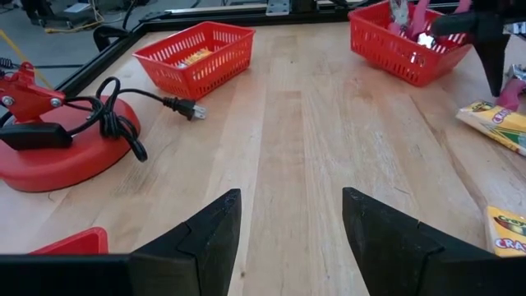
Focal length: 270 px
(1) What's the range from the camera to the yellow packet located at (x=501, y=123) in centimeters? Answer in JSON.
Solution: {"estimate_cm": 26.3}
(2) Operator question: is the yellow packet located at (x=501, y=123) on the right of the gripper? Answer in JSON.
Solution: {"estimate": true}
